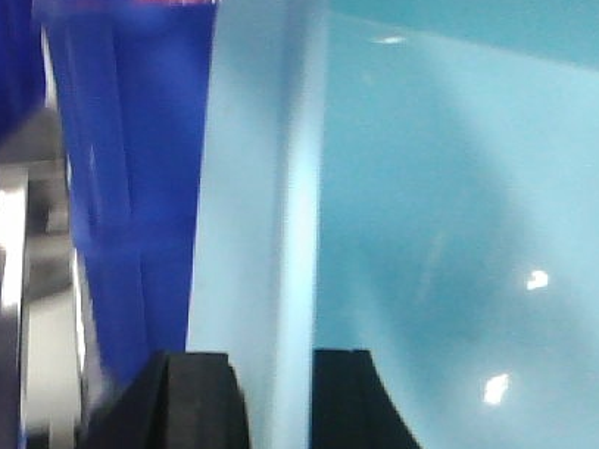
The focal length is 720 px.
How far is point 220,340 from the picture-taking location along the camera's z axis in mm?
160

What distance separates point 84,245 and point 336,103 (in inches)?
15.70

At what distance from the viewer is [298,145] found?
13.9cm

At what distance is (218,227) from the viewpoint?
19.5 cm

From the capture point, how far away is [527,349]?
0.741 feet

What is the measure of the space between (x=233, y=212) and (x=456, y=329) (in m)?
0.086

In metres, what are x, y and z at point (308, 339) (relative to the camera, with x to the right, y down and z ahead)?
(0.001, 0.017, 0.109)

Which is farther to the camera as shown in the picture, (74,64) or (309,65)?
(74,64)

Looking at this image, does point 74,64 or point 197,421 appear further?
point 74,64

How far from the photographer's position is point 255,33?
7.69 inches

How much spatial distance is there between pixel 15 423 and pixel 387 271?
1.353ft

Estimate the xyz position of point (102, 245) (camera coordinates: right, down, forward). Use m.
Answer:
(-0.163, 0.017, 0.592)

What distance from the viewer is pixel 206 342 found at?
17.4 cm

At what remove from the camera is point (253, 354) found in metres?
0.118

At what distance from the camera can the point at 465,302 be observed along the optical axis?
0.747ft

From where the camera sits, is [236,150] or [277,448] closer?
[277,448]

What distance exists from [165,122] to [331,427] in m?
0.446
